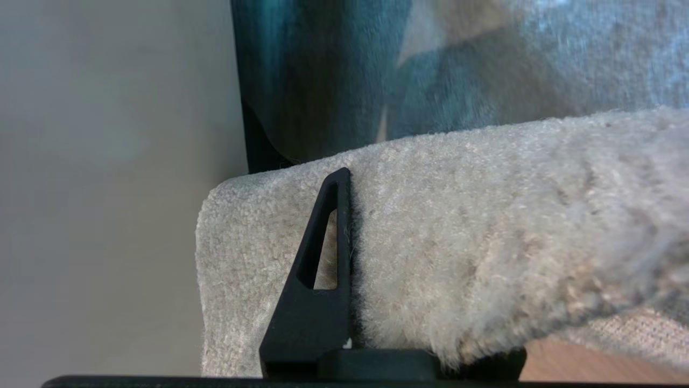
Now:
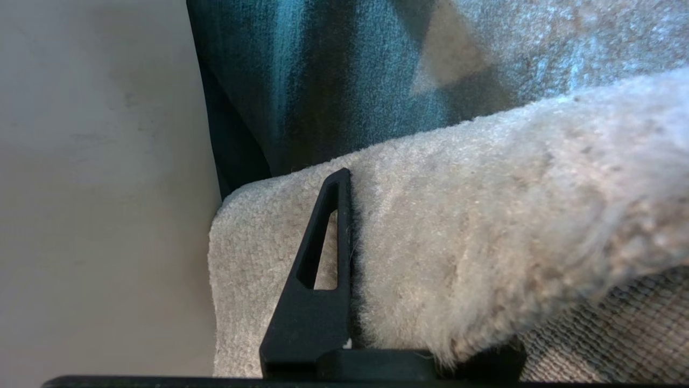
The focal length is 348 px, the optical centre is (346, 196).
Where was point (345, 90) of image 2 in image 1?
[343, 30]
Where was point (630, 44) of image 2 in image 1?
out of view
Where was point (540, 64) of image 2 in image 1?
out of view
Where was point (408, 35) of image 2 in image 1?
out of view
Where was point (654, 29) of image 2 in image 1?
out of view
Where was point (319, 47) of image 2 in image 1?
out of view
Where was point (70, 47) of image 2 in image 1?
out of view
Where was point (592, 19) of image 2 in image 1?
out of view
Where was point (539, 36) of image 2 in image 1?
out of view
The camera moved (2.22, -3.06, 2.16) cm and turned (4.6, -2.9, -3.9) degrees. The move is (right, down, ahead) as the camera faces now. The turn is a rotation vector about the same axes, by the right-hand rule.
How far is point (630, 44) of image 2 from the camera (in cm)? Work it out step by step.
In image 1: out of view, so can't triangulate
Depth by eye ~ 12.1 cm
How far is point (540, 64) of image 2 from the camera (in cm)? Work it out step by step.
In image 1: out of view, so can't triangulate
Depth by eye ~ 14.9 cm
